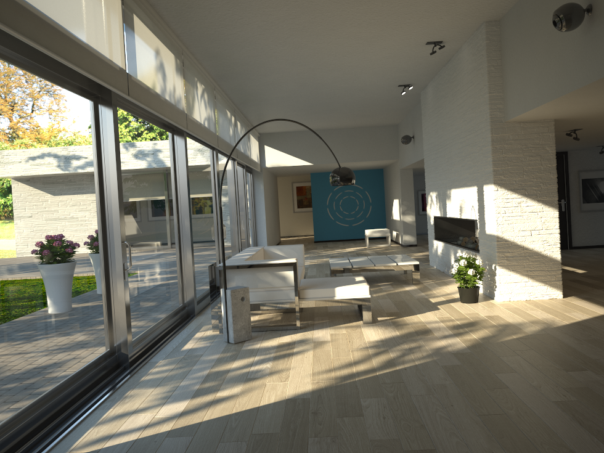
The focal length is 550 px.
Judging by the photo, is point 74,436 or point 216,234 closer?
point 74,436

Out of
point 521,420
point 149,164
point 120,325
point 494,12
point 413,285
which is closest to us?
point 521,420

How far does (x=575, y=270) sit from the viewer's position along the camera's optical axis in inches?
315

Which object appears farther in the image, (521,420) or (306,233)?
(306,233)

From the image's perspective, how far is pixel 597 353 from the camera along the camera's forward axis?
3.89 m

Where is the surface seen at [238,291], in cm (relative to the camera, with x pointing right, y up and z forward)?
(-56, -57, 483)

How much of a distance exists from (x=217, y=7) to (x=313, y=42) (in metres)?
1.57

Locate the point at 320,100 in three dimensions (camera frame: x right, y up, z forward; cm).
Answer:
(33, 227, 976)

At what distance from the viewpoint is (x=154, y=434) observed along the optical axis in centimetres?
294

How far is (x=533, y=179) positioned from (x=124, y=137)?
4229mm

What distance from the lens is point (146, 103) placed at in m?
4.67

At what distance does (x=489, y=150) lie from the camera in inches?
236

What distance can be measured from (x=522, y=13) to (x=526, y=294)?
291 centimetres

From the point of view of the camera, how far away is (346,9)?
17.3 feet

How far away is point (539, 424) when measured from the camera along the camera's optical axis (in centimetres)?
277

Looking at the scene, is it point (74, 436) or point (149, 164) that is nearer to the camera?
point (74, 436)

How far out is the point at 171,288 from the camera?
5.69 m

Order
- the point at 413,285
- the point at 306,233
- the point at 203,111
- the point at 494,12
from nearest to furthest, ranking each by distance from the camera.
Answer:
the point at 494,12, the point at 203,111, the point at 413,285, the point at 306,233

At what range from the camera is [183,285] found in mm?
6127

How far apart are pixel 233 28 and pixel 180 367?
3.45m

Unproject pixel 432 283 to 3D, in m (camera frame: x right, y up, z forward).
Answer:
(1.81, -0.78, 7.58)

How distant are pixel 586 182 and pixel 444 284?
530 centimetres

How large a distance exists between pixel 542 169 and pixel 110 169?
443 cm
